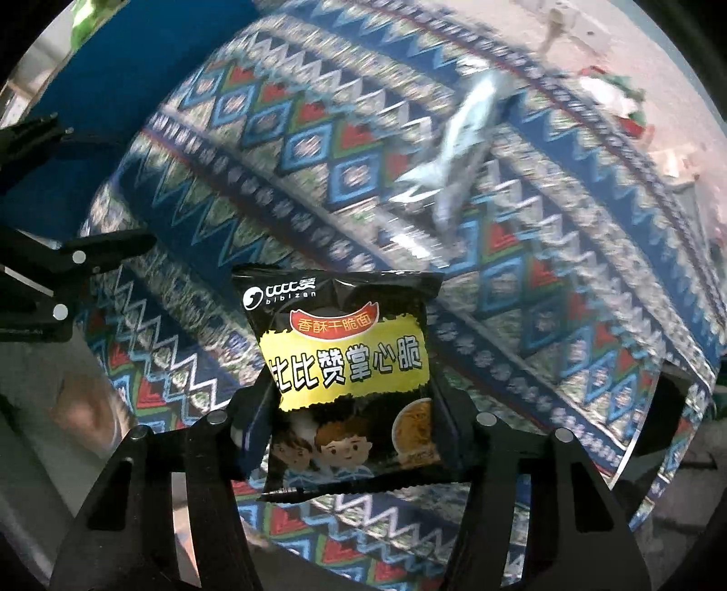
Along the camera's viewing axis, the surface at (x=186, y=217) is 15.4 centimeters out.
Measured point to point, the surface at (x=186, y=217) and the surface at (x=538, y=168) are 23.4 centimeters apart.
Looking through the camera, the surface at (x=538, y=168) is about 14.3 centimeters away.
Relative to the camera, the surface at (x=130, y=227) sits at a depth of 15.0 centimeters.
Seen from the camera, the surface at (x=553, y=252) lies further off than the surface at (x=304, y=382) by about 4.9 centimeters.
